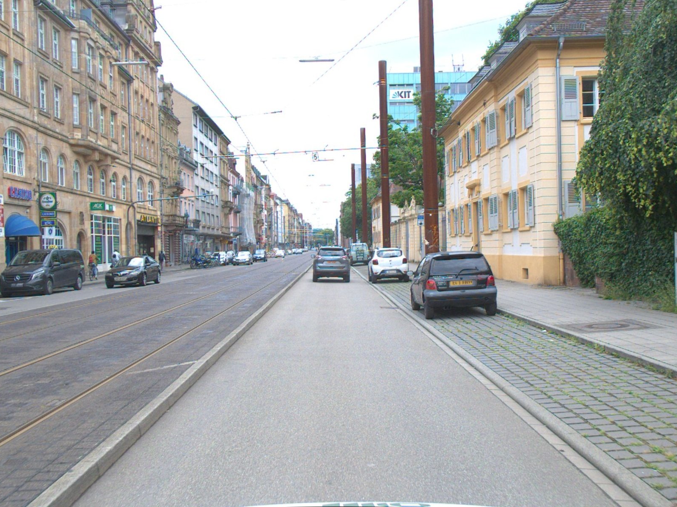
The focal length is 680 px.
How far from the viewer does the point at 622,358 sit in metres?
8.78

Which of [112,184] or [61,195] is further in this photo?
[112,184]

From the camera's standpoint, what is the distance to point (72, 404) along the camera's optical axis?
21.1 ft

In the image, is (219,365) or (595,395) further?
(219,365)

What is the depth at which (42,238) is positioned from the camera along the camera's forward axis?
3915 cm

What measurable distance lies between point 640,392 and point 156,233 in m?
62.3

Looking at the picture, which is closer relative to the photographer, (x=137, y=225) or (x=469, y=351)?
(x=469, y=351)

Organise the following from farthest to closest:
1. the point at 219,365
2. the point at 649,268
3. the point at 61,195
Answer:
the point at 61,195, the point at 649,268, the point at 219,365

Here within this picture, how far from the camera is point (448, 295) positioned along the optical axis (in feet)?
48.0

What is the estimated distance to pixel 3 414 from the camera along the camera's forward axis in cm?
607

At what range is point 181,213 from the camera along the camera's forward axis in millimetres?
77254

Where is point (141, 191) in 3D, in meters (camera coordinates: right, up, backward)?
(-17.70, 5.33, -61.36)

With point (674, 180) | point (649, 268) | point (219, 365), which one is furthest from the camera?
point (649, 268)

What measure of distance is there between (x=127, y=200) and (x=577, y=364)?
5274cm

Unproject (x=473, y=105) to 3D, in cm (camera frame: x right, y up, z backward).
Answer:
(597, 626, -3022)

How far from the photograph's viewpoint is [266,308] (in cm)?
1678

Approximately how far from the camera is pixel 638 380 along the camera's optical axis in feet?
24.3

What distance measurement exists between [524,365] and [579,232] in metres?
12.0

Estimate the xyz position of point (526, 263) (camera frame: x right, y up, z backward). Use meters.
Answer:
(6.51, -0.32, -23.66)

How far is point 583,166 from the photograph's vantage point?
13.3 m

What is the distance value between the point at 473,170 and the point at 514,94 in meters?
6.25

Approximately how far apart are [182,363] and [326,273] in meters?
23.8

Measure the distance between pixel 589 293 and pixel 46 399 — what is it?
14116 mm
